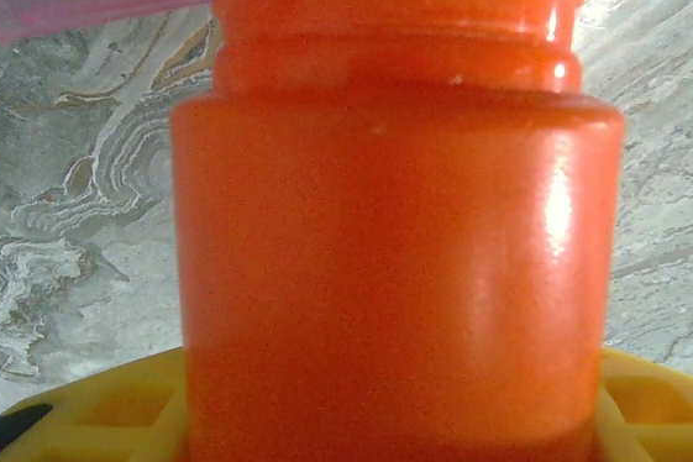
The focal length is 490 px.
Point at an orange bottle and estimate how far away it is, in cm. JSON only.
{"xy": [397, 162], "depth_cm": 4.9}
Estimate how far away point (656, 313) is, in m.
0.16
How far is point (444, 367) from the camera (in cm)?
5.3
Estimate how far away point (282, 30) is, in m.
0.06
